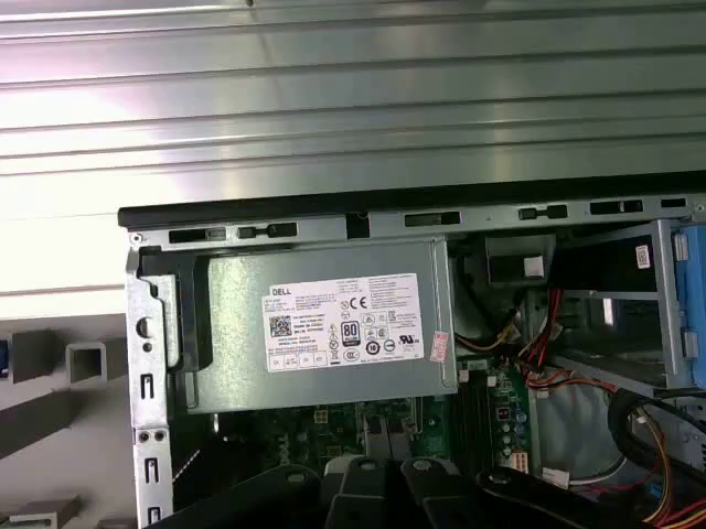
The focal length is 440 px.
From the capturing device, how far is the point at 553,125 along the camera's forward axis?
1.264 ft

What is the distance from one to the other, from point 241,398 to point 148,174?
0.248m

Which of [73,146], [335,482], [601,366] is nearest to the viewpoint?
[335,482]

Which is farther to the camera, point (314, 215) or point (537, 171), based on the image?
point (537, 171)

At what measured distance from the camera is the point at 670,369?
0.213 m

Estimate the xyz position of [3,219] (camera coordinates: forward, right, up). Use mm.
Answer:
(369, -298, 43)

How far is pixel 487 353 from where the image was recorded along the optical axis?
1.164 ft

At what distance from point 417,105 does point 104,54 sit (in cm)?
27.7

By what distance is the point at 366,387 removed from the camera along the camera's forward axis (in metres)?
0.215

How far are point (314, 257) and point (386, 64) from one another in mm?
247

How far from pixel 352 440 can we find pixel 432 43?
1.137 feet

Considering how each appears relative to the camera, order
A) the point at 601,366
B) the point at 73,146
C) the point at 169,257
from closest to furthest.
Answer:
the point at 169,257 → the point at 601,366 → the point at 73,146

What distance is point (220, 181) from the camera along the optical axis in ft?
1.229

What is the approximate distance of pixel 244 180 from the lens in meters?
0.375

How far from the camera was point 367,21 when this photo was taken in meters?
0.384

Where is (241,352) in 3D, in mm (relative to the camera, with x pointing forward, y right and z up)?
(213, -55, -40)

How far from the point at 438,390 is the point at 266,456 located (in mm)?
195

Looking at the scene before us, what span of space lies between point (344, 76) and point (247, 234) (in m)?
0.237

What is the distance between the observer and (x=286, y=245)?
210mm

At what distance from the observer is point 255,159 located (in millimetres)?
376

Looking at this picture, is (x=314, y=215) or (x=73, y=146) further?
(x=73, y=146)

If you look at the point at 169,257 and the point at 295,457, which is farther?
the point at 295,457

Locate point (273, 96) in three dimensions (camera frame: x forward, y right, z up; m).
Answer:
(0.379, -0.070, 0.152)
